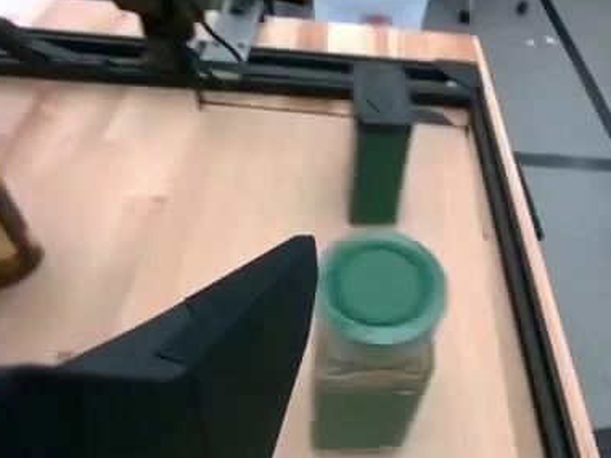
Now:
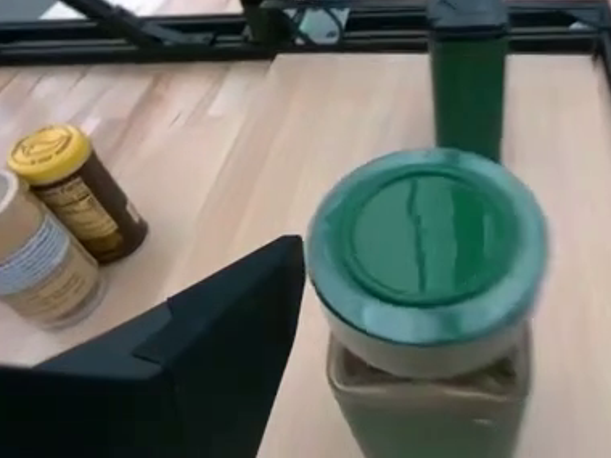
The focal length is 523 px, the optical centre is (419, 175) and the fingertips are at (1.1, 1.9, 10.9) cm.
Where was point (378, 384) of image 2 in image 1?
[346, 373]
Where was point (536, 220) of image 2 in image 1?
[441, 276]
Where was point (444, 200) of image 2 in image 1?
[390, 264]
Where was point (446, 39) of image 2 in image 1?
[368, 131]
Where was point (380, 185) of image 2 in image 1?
[353, 254]
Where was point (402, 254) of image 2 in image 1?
[370, 295]
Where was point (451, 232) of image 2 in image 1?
[395, 283]
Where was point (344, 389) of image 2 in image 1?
[325, 377]
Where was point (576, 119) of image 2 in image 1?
[449, 172]
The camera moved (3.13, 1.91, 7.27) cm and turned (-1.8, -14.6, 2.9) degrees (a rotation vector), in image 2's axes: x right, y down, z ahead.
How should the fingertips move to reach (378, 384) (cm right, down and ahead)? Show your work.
Same point in image 1: (346, 373)
Lens distortion: small
Without the rotation = (346, 373) rotated by (1.8, 14.6, -2.9) degrees = (490, 354)
Shift in x = 490 - 378 = 112 px
Pixels from centre = 490 - 419 = 71 px
Depth = (focal length * move right - pixels from centre * move ahead) / shift = (523 * 3.13 - 71 * 7.27) / 112 = (1636.99 - 516.17) / 112 = 1120.82 / 112 = 10.0 cm
Right of the camera = (x - centre x) * depth / focal length = (378 - 419) * 10.0 / 523 = -0.8 cm
Down from the camera = (y - centre y) * depth / focal length = (384 - 175) * 10.0 / 523 = 4.0 cm
Offset = (right, down, depth) - fingertips = (-0.8, 4.0, 10.0) - (1.1, 1.9, 10.9) = (-1.9, 2.1, -0.9) cm
Is that point where the fingertips would close? maybe
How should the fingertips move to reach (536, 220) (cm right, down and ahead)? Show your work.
Same point in image 1: (441, 276)
Lens distortion: small
Without the rotation = (441, 276) rotated by (1.8, 14.6, -2.9) degrees = (583, 258)
Shift in x = 583 - 536 = 47 px
Pixels from centre = 583 - 419 = 164 px
Depth = (focal length * move right - pixels from centre * move ahead) / shift = (523 * 3.13 - 164 * 7.27) / 47 = (1636.99 - 1192.28) / 47 = 444.71 / 47 = 9.5 cm
Right of the camera = (x - centre x) * depth / focal length = (536 - 419) * 9.5 / 523 = 2.1 cm
Down from the camera = (y - centre y) * depth / focal length = (220 - 175) * 9.5 / 523 = 0.8 cm
Offset = (right, down, depth) - fingertips = (2.1, 0.8, 9.5) - (1.1, 1.9, 10.9) = (1.0, -1.1, -1.4) cm
Is that point where the fingertips would close? maybe
